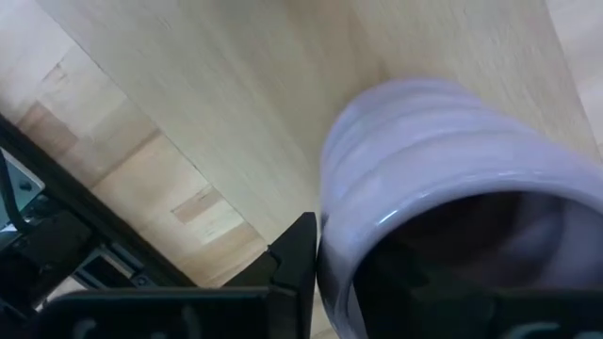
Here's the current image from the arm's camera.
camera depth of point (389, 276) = 66 mm.
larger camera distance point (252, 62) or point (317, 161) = Point (317, 161).
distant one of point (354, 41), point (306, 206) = Point (306, 206).
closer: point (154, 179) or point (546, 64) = Point (546, 64).
